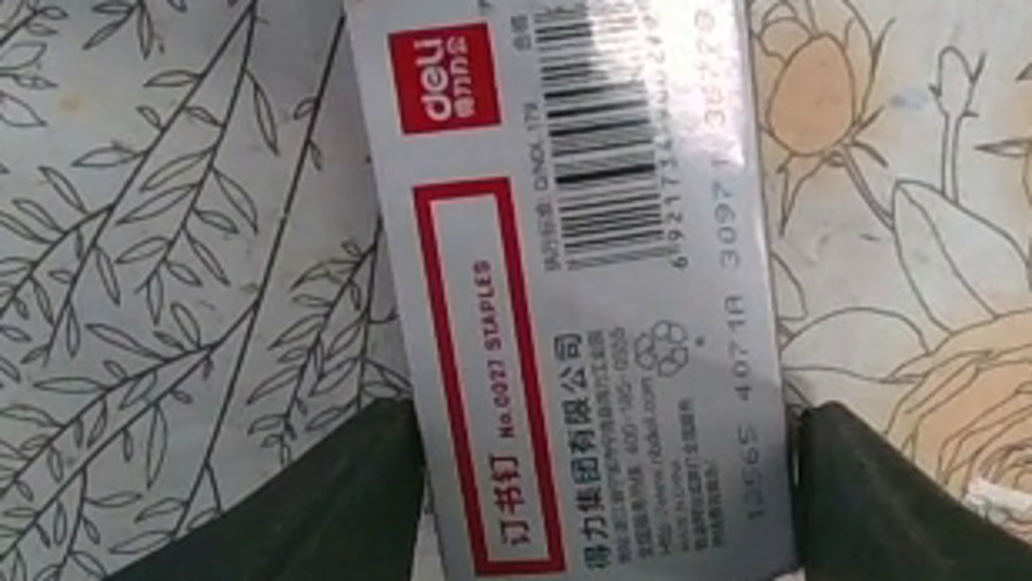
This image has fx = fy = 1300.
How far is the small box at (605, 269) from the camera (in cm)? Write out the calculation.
Actual size ~ 3.7 cm
Edge pixels: (399, 295), (767, 249)
Size in the image = sqrt((767 - 399)**2 + (295 - 249)**2) = 371 px
Distance = focal length * actual size / size in the image = 1300 * 3.7 / 371 = 13.0 cm
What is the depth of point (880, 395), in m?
0.152
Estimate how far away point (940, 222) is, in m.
0.148
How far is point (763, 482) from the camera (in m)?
0.136
